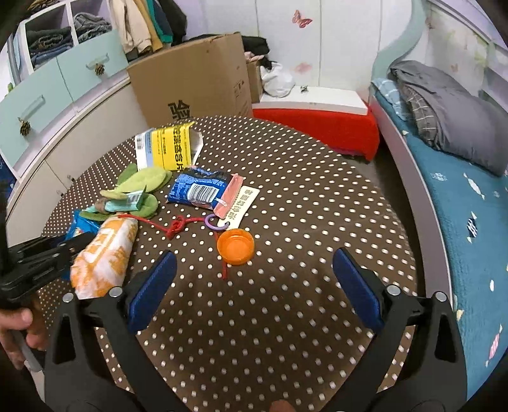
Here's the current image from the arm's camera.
Operator: Quick check: width of the orange cap at (236, 246) in cm? Round it.
Robot: 3 cm.
Operator: In terms of distance to the camera, which is greater: the yellow box at (168, 149) or the cardboard box at (190, 82)?
Robot: The cardboard box.
Operator: Is the red bench at (317, 127) farther from the camera than the blue packet at (200, 187), or is it the other way around?
Robot: The red bench.
Operator: What's the range from the camera to the dotted table at (317, 190) in cm? Round it.
Robot: 19 cm.
